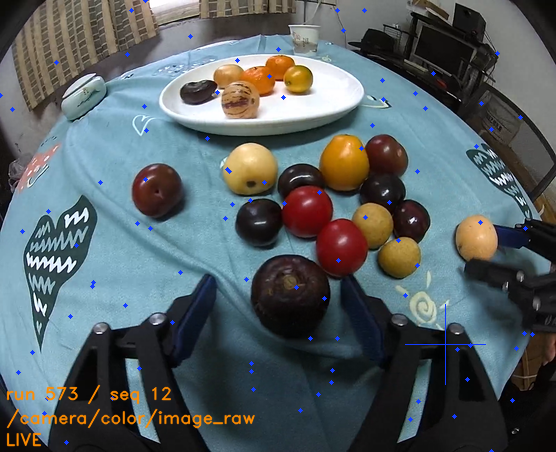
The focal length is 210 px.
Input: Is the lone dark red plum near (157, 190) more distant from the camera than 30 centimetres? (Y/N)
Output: N
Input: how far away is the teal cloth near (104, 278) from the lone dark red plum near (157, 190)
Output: 7.9 centimetres
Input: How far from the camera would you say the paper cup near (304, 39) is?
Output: 34.2 centimetres
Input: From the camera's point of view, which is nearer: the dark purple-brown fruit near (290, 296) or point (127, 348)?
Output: Point (127, 348)
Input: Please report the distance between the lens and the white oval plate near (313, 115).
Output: 16.1 centimetres
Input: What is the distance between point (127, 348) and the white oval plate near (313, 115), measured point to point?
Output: 19.4 centimetres
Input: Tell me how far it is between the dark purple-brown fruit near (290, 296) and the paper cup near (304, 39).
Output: 50.1 centimetres
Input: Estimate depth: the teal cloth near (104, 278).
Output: 11.5 centimetres
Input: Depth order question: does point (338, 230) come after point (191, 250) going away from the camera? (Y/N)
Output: N
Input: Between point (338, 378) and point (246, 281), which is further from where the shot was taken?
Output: Point (246, 281)
